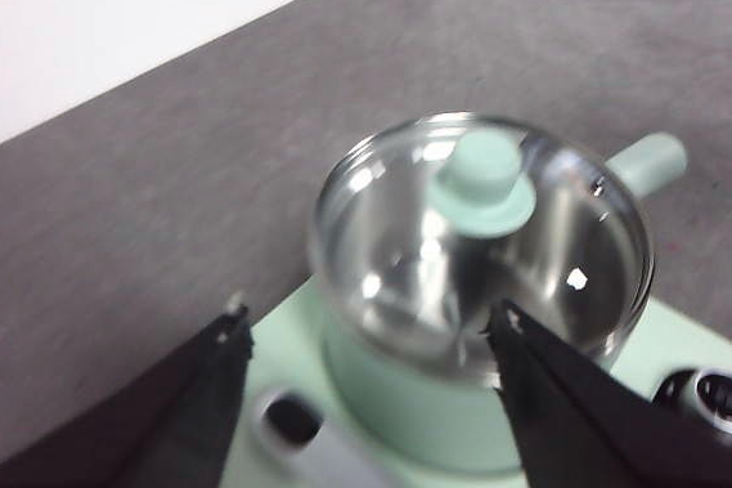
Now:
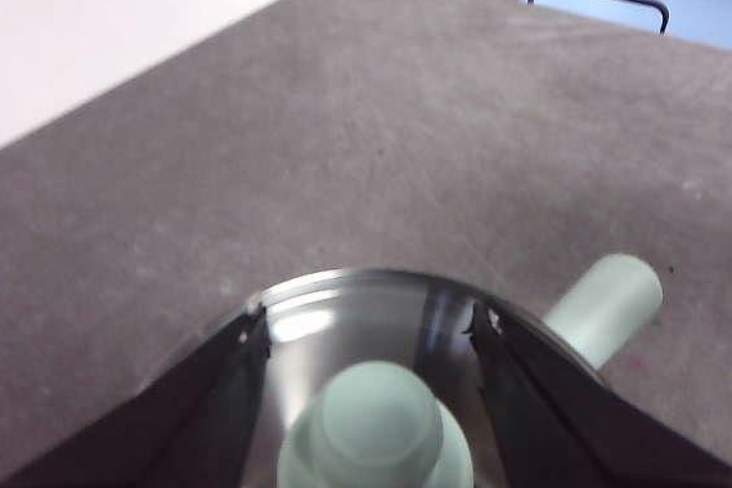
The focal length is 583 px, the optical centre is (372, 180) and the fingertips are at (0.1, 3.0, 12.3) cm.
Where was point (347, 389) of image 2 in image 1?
[473, 142]
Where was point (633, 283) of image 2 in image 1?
[665, 153]
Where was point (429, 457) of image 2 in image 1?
[512, 181]
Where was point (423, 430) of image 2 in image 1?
[513, 167]
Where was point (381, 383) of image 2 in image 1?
[491, 144]
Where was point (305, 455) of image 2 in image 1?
[444, 180]
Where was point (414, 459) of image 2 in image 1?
[506, 179]
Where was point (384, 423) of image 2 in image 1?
[492, 160]
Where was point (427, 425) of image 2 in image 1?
[515, 166]
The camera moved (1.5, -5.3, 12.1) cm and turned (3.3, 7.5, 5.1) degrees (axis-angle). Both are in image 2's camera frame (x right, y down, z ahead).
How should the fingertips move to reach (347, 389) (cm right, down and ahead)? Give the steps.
In image 1: (473, 142)
Lens distortion: small
With the camera's turn undone = (473, 142) rotated by (-3.3, -7.5, -5.1) degrees = (393, 171)
Disparity in y = 171 - 389 = -218 px
Pixels from centre = 171 - 180 = -9 px
Depth = (focal length * move down - pixels from centre * move ahead) / disparity = (583 * (-5.3) - (-9) * 12.1) / (-218) = (-3089.9 - (-108.9)) / (-218) = -2981 / (-218) = 13.7 cm
Right of the camera = (x - centre x) * depth / focal length = (347 - 372) * 13.7 / 583 = -0.6 cm
Down from the camera = (y - centre y) * depth / focal length = (389 - 180) * 13.7 / 583 = 4.9 cm
Offset = (right, down, depth) - fingertips = (-0.6, 4.9, 13.7) - (0.1, 3.0, 12.3) = (-0.7, 1.9, 1.4) cm
Is that point where the fingertips would close? no
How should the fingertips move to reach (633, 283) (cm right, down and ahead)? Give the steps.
In image 1: (665, 153)
Lens distortion: small
With the camera's turn undone = (665, 153) rotated by (-3.3, -7.5, -5.1) degrees = (573, 166)
Disparity in y = 166 - 283 = -117 px
Pixels from centre = 166 - 180 = -14 px
Depth = (focal length * move down - pixels from centre * move ahead) / disparity = (583 * (-5.3) - (-14) * 12.1) / (-117) = (-3089.9 - (-169.4)) / (-117) = -2920.5 / (-117) = 25.0 cm
Right of the camera = (x - centre x) * depth / focal length = (633 - 372) * 25.0 / 583 = 11.2 cm
Down from the camera = (y - centre y) * depth / focal length = (283 - 180) * 25.0 / 583 = 4.4 cm
Offset = (right, down, depth) - fingertips = (11.2, 4.4, 25.0) - (0.1, 3.0, 12.3) = (11.1, 1.4, 12.7) cm
Is that point where the fingertips would close? no
